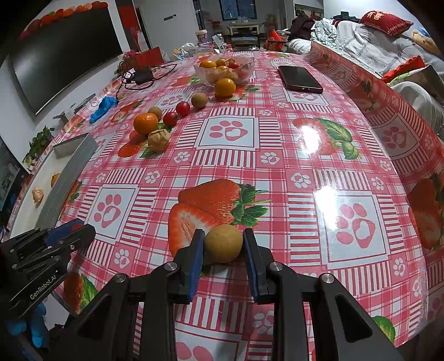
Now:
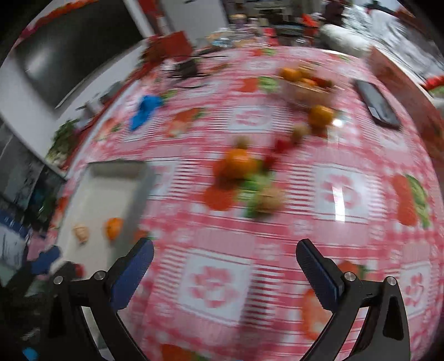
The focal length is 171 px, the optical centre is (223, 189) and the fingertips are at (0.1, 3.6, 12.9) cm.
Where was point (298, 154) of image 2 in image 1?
[197, 114]
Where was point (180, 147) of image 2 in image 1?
[117, 126]
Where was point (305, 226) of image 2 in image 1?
[185, 155]
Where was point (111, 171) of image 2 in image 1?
[68, 151]
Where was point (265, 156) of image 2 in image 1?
[164, 117]
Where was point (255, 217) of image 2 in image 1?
[149, 156]
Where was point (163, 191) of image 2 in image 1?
[97, 154]
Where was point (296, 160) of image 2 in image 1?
[194, 118]
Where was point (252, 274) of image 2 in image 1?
[135, 195]
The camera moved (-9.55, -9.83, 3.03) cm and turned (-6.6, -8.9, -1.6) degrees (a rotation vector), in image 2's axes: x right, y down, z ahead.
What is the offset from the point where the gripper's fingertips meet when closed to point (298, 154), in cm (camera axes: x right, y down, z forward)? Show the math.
Match in image 1: (197, 114)
Lens distortion: too large to triangulate
Depth by eye ~ 20.1 cm
Right of the camera ~ 9.5 cm
Down from the camera ~ -4.5 cm
From the fingertips = (right, down, depth) - fingertips = (9.5, -4.5, 20.1) - (0.1, 3.6, 12.9) = (9.4, -8.1, 7.2) cm
Between the fingers? no
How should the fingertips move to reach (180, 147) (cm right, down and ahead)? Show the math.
Match in image 1: (117, 126)
Lens distortion: too large to triangulate
Depth by eye ~ 26.2 cm
Right of the camera ~ -6.9 cm
Down from the camera ~ -6.8 cm
From the fingertips = (right, down, depth) - fingertips = (-6.9, -6.8, 26.2) - (0.1, 3.6, 12.9) = (-7.0, -10.4, 13.3) cm
Between the fingers? no
